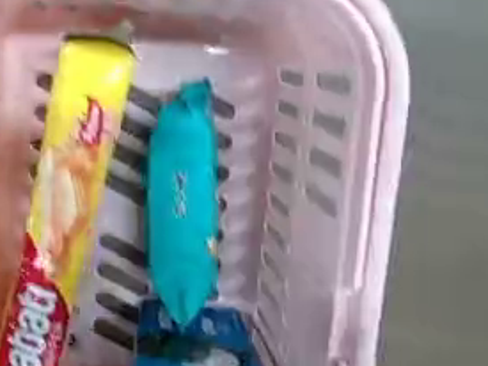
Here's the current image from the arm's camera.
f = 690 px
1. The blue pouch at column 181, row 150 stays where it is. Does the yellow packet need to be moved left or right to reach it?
right
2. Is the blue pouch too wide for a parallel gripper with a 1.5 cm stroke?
yes
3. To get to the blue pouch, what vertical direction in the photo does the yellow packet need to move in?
down
